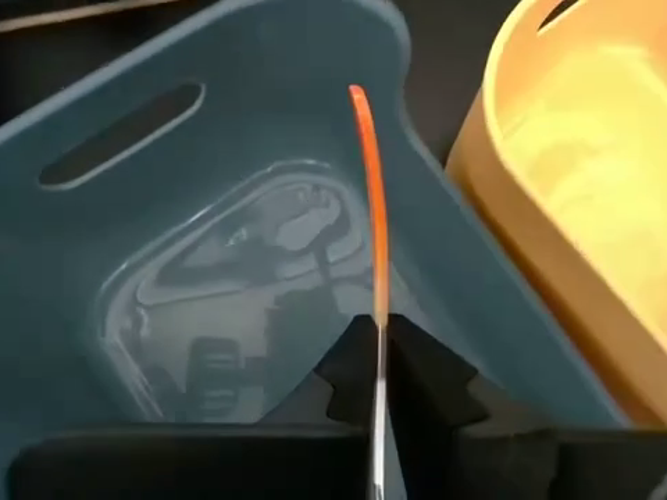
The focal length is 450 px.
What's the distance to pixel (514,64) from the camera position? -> Roughly 0.145 meters.
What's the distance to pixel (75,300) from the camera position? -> Roughly 0.159 meters.
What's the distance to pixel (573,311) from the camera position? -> Roughly 0.124 meters.
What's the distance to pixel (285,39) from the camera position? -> Roughly 0.116 meters.
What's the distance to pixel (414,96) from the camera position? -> Roughly 0.191 meters.
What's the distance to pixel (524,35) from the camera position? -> Roughly 0.124 meters.
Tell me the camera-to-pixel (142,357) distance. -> Roughly 0.163 meters.
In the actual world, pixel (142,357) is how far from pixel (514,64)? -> Roughly 0.163 meters.
